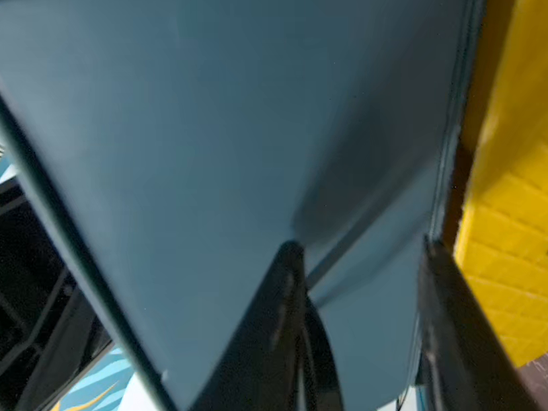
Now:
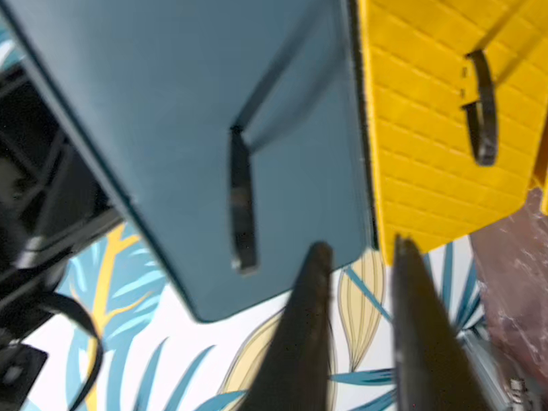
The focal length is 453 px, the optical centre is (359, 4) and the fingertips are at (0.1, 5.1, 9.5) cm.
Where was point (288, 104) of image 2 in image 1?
[368, 259]
